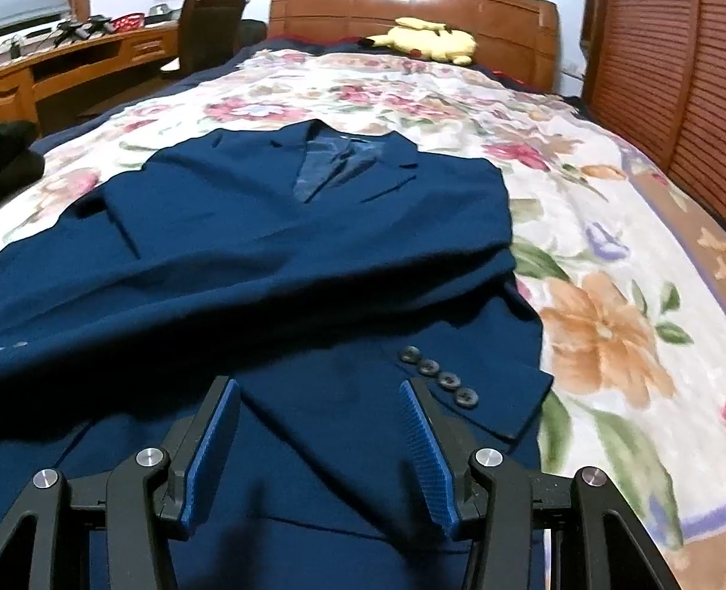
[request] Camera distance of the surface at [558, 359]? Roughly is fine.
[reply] 24cm.
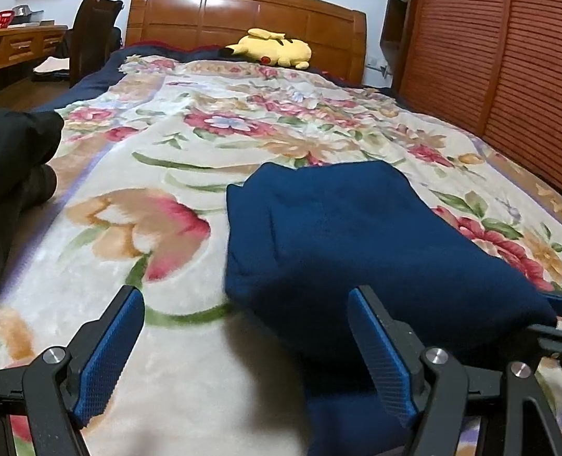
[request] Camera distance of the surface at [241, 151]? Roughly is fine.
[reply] 53cm.
